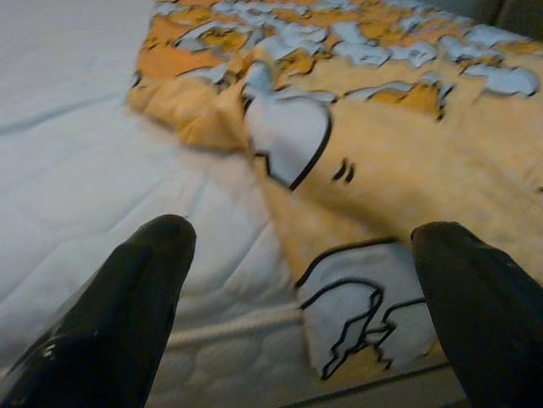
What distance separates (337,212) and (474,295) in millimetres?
231

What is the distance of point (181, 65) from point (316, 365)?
0.444 m

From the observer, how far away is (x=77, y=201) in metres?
0.312

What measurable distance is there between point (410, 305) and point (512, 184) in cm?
16.2

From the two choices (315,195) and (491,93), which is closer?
(315,195)

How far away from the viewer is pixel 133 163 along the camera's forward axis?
345 mm

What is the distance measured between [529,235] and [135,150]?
390 millimetres

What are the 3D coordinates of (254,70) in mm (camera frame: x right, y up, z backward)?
(-21, 138, -353)

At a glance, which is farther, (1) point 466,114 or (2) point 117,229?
(1) point 466,114

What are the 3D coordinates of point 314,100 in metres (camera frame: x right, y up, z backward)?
(0.040, 0.104, -0.344)

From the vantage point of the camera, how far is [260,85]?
0.348 meters

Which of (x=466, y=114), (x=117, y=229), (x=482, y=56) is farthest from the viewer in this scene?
(x=482, y=56)

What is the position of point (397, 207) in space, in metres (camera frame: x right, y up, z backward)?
(0.105, -0.002, -0.293)

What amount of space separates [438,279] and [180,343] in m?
0.276

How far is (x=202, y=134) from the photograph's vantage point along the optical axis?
0.343m

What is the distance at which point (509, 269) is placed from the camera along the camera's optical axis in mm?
70

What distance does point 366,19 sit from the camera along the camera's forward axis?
30.91 inches

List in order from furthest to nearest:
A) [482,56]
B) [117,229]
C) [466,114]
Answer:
[482,56] > [466,114] > [117,229]

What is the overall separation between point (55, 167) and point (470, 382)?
0.378 metres

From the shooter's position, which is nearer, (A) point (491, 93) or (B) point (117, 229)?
(B) point (117, 229)

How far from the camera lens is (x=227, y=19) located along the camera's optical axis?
0.726m

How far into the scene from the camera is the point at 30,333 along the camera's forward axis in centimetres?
27.5

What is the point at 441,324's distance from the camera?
3.36 inches
